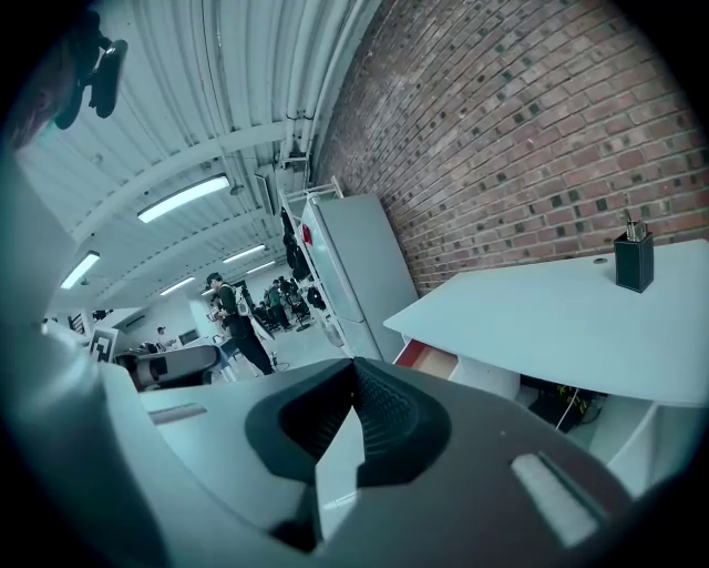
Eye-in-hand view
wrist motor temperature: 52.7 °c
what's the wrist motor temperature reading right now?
52.7 °c
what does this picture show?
a wide gripper-camera view of a workshop-like room with a white desk against a brick wall, a tall pale cabinet and some people in the background.
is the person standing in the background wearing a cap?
yes, they have a dark cap on.
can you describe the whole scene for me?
it's a fisheye view of a big indoor workspace with a ribbed white ceiling, long lights and a brick wall on the right. a white desk with a dark pen holder stands by the wall, next to a tall pale cabinet. a person in dark clothes and a cap is standing further back, with more people behind, and the gripper fills the bottom of the view.
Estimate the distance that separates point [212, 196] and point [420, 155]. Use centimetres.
Around 293.0 cm.
